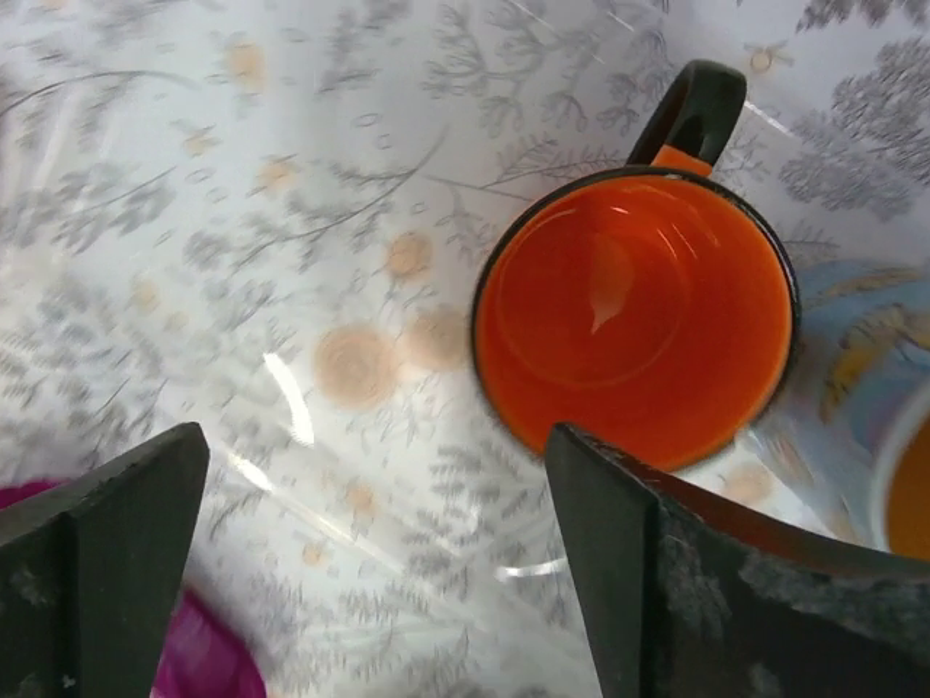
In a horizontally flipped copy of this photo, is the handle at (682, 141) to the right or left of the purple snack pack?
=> left
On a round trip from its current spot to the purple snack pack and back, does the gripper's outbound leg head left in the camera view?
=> yes
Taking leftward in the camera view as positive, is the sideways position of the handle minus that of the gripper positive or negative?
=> negative
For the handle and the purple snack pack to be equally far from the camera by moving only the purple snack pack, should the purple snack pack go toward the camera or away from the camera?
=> toward the camera
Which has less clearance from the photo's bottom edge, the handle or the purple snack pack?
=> the purple snack pack
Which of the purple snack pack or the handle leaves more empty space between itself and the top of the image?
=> the purple snack pack
